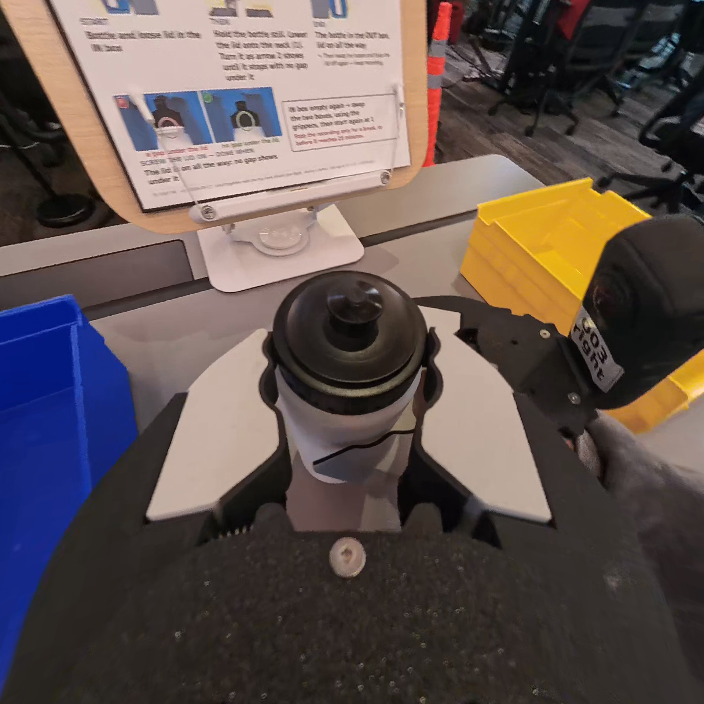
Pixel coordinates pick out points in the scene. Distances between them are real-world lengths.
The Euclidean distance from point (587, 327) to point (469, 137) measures 107 in.
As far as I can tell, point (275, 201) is 11 in from the camera.
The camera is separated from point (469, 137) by 87 in.
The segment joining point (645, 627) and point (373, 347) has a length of 4 in.
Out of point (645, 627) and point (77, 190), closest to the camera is point (645, 627).
